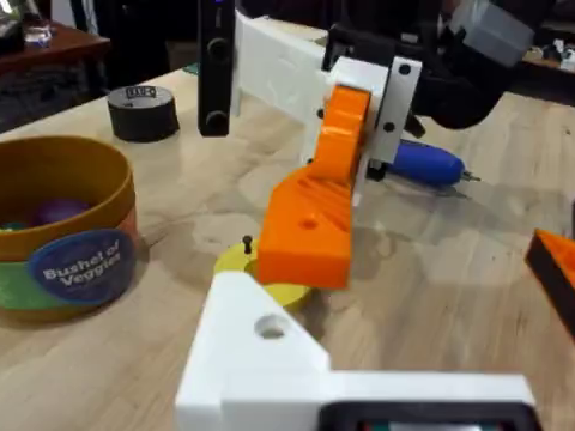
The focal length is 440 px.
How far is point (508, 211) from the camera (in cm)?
53.4
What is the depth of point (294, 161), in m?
0.588
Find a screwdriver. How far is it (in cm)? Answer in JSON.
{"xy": [427, 164], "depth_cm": 54.5}
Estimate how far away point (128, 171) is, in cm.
34.3
